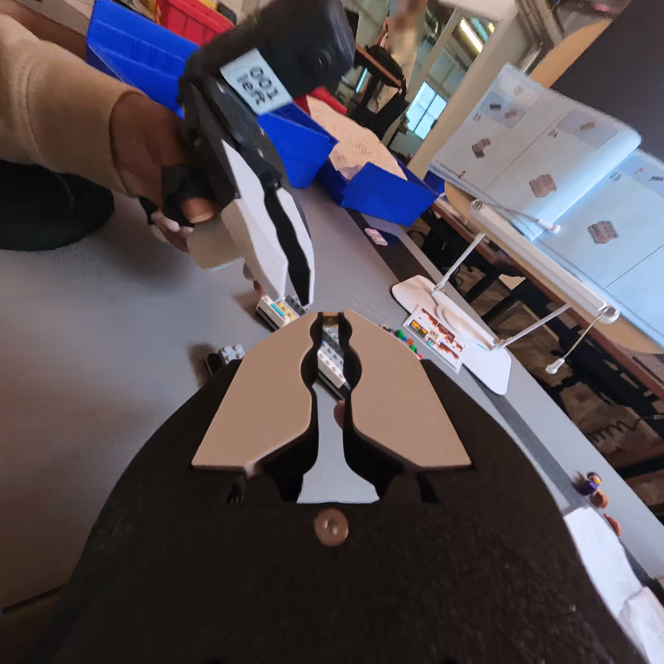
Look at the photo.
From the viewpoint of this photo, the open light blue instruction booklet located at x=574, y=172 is 12 inches away.
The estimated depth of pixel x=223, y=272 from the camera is 11 inches.
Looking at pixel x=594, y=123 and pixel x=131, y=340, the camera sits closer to pixel x=131, y=340.
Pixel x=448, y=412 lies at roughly 3 inches from the camera.
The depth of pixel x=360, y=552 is 2 inches.
